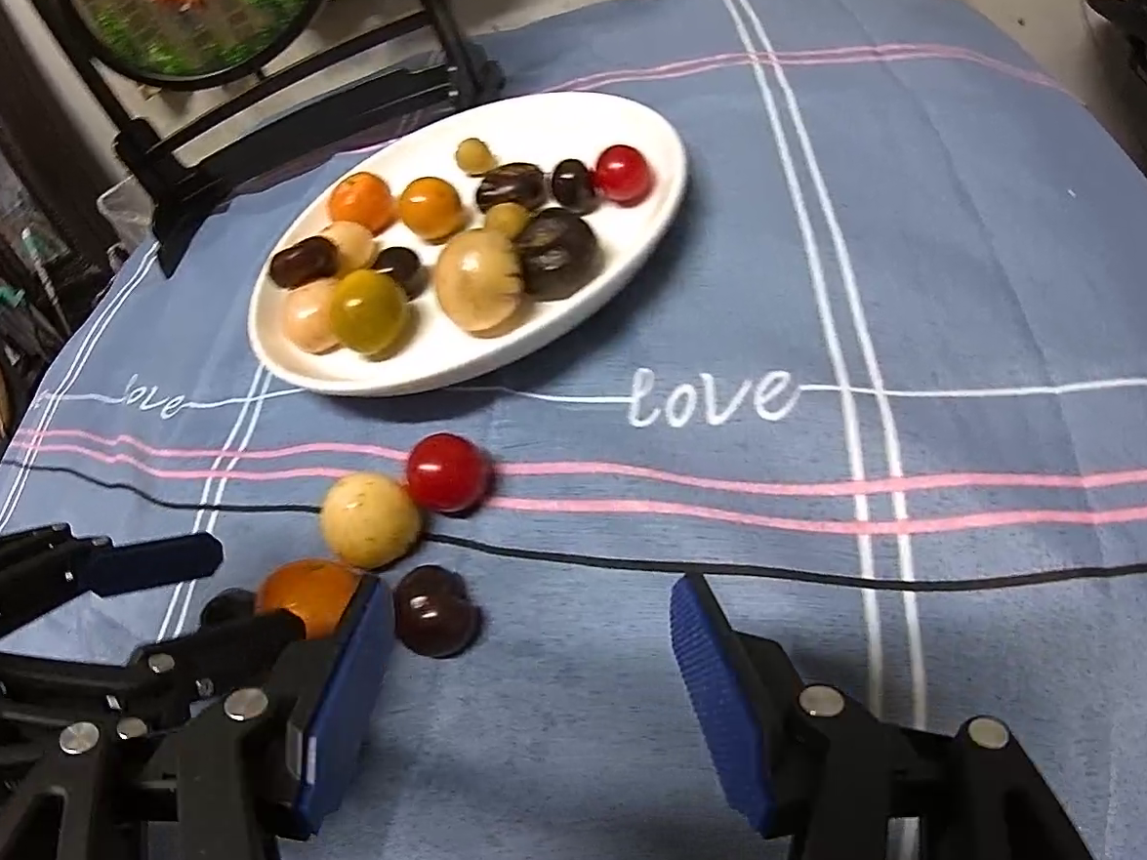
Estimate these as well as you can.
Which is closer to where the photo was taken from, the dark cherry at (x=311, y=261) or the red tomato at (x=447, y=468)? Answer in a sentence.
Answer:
Comparing the dark cherry at (x=311, y=261) with the red tomato at (x=447, y=468), the nearer to the camera is the red tomato.
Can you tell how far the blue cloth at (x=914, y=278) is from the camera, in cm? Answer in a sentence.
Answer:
The distance between the lens and the blue cloth at (x=914, y=278) is 20.7 cm.
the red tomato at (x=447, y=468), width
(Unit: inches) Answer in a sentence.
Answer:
The red tomato at (x=447, y=468) is approximately 1.2 in in width.
